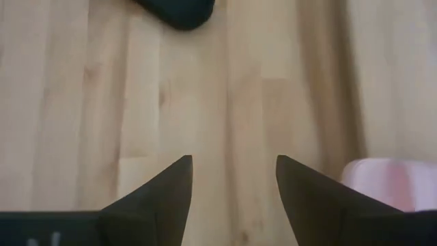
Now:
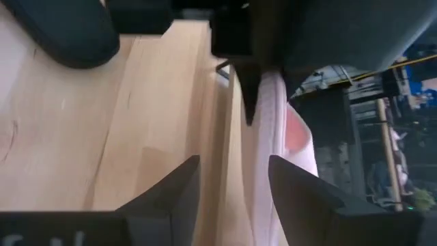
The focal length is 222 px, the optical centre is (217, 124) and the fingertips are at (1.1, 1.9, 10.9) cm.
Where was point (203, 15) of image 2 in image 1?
out of view
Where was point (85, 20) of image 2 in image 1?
out of view
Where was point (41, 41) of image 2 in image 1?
[164, 18]
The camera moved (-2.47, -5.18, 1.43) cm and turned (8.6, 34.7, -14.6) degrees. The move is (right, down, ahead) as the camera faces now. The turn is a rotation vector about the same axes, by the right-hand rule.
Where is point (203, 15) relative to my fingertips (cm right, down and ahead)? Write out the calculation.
Match in image 1: out of view, so can't triangulate
Depth ≈ 12.2 cm
Right of the camera = (x - centre x) · depth / focal length = (203 - 217) · 12.2 / 222 = -0.8 cm
Down from the camera = (y - centre y) · depth / focal length = (15 - 124) · 12.2 / 222 = -6.0 cm
Offset = (right, down, depth) - fingertips = (-0.8, -6.0, 12.2) - (1.1, 1.9, 10.9) = (-1.9, -7.9, 1.3) cm
Between the fingers? no
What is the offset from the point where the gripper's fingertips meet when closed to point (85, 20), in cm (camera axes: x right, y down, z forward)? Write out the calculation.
Match in image 1: out of view, so can't triangulate
Depth ≈ 22.5 cm
Right of the camera ≈ -13.5 cm
Down from the camera ≈ -10.7 cm
Offset = (right, down, depth) - fingertips = (-13.5, -10.7, 22.5) - (1.1, 1.9, 10.9) = (-14.6, -12.6, 11.6) cm
Between the fingers? no
